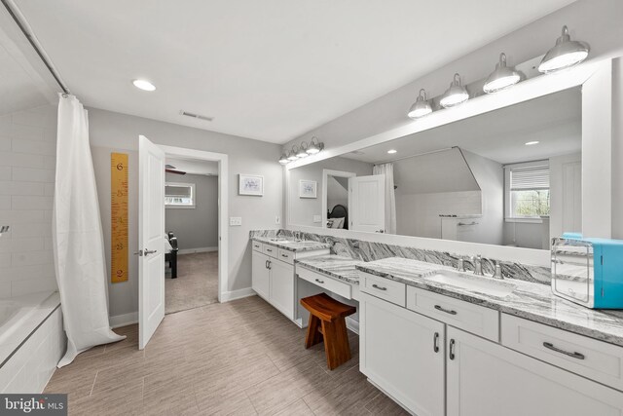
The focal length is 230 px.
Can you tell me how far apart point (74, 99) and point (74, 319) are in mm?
2035

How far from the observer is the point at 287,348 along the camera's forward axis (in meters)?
2.24

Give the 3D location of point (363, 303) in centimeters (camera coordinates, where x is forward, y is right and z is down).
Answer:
(173, 39, 71)

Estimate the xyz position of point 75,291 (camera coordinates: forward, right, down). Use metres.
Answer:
(2.13, -2.16, 0.77)

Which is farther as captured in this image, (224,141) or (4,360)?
(224,141)

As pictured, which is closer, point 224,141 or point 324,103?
point 324,103

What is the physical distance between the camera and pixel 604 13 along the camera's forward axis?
1.15 m

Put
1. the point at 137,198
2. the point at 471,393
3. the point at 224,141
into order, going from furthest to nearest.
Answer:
the point at 224,141, the point at 137,198, the point at 471,393

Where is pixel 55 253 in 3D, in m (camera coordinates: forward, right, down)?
(2.05, -2.25, 0.40)

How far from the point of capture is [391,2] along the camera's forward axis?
1257mm

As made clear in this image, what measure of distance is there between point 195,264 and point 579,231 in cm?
624

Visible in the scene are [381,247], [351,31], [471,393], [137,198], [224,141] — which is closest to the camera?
[471,393]

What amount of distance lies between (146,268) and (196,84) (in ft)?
5.95

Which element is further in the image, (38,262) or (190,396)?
(38,262)

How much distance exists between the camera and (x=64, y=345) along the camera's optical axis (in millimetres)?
2146

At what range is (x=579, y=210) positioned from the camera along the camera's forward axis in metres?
1.25

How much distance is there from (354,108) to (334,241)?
60.4 inches

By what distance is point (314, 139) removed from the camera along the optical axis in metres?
3.12

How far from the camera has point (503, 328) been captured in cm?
106

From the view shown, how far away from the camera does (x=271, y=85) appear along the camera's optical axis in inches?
82.7

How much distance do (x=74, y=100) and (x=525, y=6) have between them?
3520 millimetres

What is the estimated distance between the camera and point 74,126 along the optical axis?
7.16 feet

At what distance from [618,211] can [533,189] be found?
1.27ft
